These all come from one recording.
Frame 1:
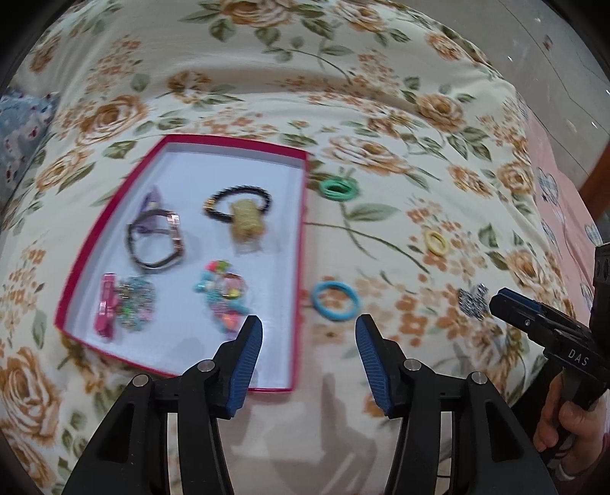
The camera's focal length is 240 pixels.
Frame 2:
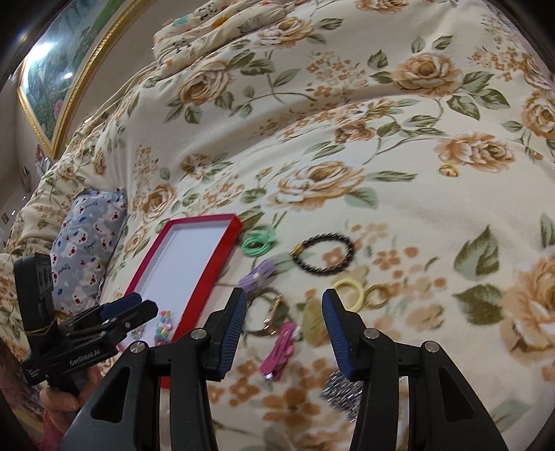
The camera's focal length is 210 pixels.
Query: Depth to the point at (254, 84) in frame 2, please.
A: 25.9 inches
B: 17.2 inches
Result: B
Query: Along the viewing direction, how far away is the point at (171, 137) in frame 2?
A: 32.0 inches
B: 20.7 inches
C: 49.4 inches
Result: B
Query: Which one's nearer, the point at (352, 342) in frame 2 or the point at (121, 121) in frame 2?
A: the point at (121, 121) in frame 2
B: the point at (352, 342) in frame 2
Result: B
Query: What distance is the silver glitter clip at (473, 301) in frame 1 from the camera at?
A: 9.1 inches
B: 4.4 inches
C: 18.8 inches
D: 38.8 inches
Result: A
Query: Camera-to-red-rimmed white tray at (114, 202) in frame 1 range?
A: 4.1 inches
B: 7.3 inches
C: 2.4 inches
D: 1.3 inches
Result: B
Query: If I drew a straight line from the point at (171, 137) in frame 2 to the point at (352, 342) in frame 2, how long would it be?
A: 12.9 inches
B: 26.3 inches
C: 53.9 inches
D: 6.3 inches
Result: B
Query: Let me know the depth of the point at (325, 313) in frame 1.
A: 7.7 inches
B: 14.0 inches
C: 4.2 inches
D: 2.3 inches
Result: A
